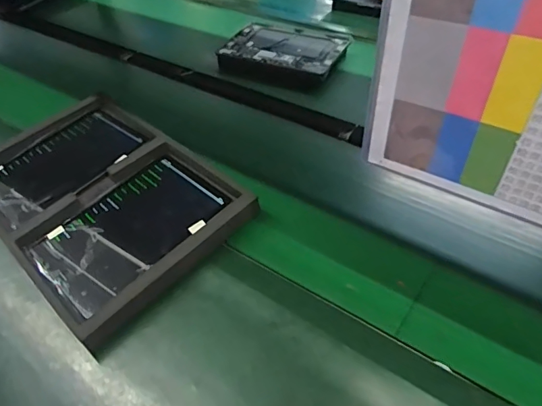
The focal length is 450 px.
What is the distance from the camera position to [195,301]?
1.866 ft

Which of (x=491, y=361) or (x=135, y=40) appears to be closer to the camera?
(x=491, y=361)

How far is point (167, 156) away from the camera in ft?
2.347

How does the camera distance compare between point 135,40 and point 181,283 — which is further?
point 135,40

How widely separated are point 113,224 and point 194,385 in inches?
10.46

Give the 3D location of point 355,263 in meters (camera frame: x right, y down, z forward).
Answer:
(0.113, 0.081, 0.617)

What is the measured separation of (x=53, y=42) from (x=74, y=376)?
99.9cm

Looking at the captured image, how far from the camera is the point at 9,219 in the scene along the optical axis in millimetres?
648

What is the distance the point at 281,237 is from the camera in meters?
0.633

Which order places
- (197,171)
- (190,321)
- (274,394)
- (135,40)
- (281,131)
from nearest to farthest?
(274,394) → (190,321) → (197,171) → (281,131) → (135,40)

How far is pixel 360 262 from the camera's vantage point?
0.618 metres

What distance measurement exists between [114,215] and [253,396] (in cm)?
33.0

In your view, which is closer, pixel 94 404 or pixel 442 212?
pixel 94 404

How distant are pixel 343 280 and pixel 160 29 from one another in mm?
927

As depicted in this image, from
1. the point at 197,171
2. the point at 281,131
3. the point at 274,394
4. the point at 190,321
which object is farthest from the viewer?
the point at 281,131

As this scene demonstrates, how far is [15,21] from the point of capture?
1.217 metres

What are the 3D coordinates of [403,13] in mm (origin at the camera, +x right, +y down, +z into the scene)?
(83, -121, 293)

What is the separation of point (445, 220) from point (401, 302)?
149 millimetres

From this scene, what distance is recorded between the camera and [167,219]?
2.084ft

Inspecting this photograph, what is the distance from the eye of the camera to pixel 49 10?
1251mm

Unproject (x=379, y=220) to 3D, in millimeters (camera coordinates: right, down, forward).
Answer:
(162, 26, 689)

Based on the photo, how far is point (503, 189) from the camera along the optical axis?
335 millimetres

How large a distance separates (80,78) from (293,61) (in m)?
0.630
